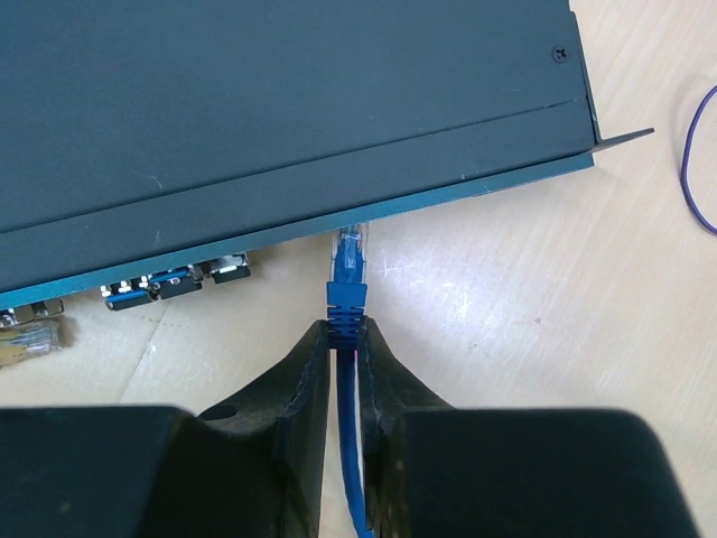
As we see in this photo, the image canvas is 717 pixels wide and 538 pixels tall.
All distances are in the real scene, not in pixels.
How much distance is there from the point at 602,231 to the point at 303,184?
0.424 ft

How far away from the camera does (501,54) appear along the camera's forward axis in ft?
0.429

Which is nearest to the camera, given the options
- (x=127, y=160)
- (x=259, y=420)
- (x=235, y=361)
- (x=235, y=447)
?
(x=235, y=447)

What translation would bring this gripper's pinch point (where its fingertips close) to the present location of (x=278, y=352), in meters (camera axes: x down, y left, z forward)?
(0.012, 0.027, 0.024)

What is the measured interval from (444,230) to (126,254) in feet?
0.371

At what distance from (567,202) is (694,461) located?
0.417ft

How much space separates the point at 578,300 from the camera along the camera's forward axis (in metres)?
0.183

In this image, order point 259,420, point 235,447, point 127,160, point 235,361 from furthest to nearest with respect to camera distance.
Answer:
point 235,361, point 127,160, point 259,420, point 235,447

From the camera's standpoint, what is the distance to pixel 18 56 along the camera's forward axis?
119mm

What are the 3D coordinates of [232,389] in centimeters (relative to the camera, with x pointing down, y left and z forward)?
(4.6, 5.0, 17.2)

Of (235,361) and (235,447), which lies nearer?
(235,447)

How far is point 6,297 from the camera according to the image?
12.2 cm

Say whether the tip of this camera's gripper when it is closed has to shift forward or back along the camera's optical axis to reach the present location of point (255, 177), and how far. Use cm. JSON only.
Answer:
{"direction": "back", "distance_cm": 2.2}

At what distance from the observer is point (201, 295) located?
0.557 ft

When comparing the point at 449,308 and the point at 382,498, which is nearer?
the point at 382,498

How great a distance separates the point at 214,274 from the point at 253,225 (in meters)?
0.031

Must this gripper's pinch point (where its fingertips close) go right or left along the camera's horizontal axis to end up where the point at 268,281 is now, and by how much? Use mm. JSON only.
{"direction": "left", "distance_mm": 31}

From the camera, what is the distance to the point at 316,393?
0.095 meters

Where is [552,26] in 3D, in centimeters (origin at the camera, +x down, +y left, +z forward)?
(-7.4, -5.8, 13.1)

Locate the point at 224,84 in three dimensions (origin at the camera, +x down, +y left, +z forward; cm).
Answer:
(-5.3, 3.8, 12.4)

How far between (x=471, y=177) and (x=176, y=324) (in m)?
0.120

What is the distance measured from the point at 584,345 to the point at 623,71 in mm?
115

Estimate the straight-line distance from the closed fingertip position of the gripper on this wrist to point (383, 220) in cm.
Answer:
4.9

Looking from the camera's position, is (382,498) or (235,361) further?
(235,361)

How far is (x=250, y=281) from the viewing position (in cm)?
17.1

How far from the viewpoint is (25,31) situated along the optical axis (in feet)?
0.391

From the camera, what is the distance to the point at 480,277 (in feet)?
0.587
